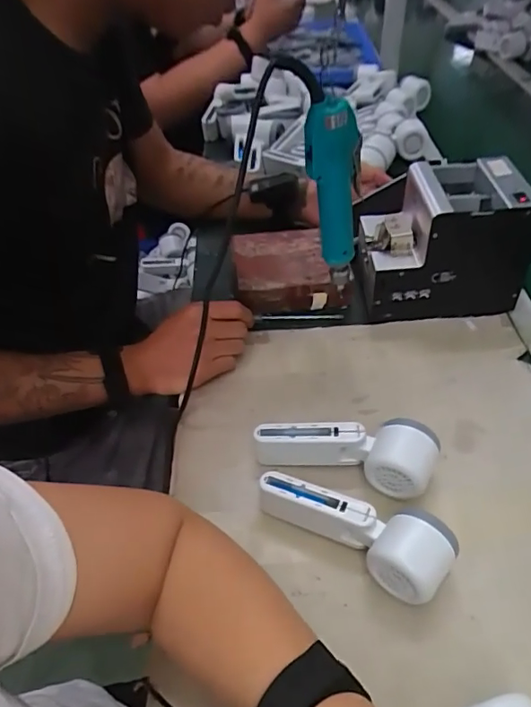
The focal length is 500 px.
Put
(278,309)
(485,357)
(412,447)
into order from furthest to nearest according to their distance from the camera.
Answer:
(278,309) > (485,357) > (412,447)

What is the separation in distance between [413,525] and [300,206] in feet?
1.714

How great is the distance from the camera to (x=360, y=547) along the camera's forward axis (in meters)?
0.409

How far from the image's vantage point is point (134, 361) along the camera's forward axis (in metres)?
0.560

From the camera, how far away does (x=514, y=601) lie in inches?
15.05

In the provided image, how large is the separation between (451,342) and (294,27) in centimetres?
94.5

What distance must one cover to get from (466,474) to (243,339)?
0.282m

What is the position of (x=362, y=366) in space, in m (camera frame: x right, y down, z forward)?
(0.112, 0.015, 0.569)

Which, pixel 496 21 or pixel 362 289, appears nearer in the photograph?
pixel 362 289

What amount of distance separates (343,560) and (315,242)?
0.422 m

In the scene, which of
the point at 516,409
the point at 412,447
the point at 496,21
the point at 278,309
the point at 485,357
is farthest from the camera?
the point at 496,21

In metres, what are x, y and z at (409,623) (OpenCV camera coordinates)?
(0.113, 0.213, 0.369)

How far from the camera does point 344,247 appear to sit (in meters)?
0.525

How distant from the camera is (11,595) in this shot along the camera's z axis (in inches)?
8.66

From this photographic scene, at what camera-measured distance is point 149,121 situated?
692mm

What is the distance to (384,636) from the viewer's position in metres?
0.365

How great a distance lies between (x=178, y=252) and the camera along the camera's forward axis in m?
1.171

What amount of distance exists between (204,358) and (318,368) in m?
0.128

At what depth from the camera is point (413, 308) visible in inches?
23.77

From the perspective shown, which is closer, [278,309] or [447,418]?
[447,418]

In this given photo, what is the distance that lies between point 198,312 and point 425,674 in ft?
1.294

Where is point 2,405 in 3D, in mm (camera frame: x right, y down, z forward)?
(-250, 52, 500)

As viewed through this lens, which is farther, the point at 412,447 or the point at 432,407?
the point at 432,407
